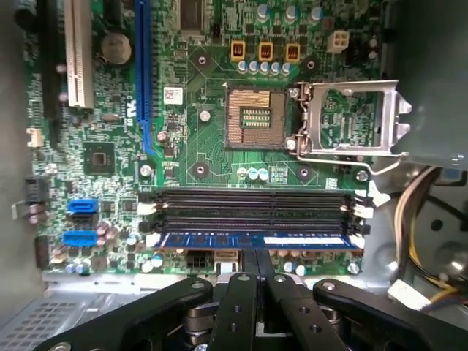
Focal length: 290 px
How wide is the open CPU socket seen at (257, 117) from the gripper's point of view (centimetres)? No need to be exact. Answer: approximately 4 cm
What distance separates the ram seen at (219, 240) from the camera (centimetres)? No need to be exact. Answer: approximately 20 cm
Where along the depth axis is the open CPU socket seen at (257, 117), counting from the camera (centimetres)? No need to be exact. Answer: approximately 20 cm
